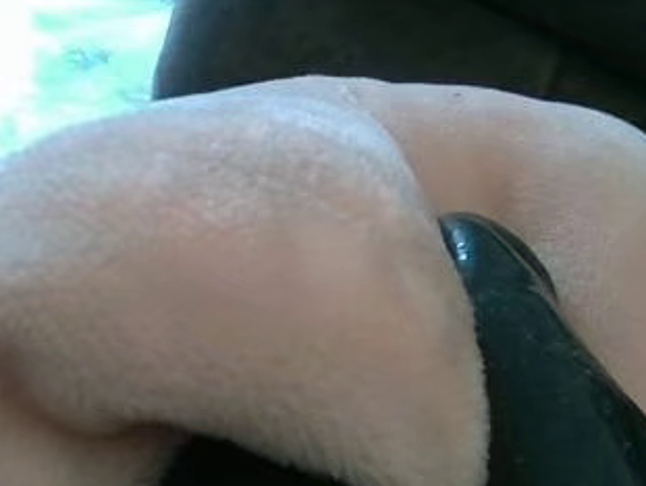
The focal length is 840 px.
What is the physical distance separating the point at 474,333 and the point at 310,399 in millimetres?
15

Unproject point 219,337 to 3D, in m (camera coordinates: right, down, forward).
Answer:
(-0.007, 0.006, 0.055)

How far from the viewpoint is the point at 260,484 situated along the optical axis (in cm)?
5.5

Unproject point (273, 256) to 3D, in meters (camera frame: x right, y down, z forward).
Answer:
(-0.003, 0.001, 0.057)

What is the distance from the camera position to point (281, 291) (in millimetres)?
56

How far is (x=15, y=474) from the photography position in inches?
2.33

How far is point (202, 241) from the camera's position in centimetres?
5.7

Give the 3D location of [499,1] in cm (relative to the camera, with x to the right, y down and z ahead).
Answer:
(9.6, -13.3, 47.4)

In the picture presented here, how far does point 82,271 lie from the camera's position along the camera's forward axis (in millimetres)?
57

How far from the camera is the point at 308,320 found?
0.181 feet

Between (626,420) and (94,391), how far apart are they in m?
0.037

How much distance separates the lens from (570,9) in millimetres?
452

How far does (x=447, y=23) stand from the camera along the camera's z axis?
0.488 metres

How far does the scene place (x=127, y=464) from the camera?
0.196ft
